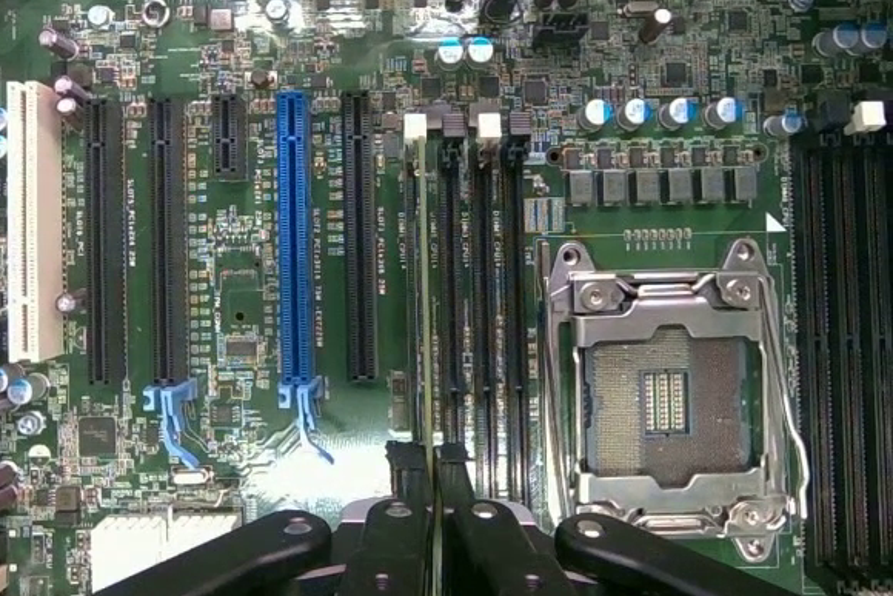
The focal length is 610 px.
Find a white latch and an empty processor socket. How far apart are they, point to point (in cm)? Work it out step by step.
White latch: at (414, 127), depth ≈ 17.8 cm
Empty processor socket: at (668, 401), depth ≈ 19.1 cm
Gap across the image ≈ 11.7 cm
Depth gap = 19.1 - 17.8 = 1.3 cm
Total distance = √(gap across the image² + depth gap²) = √(11.7² + 1.3²) = 11.8 cm
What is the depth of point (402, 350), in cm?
19.5
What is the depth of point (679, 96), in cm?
19.6
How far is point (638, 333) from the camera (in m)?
0.187
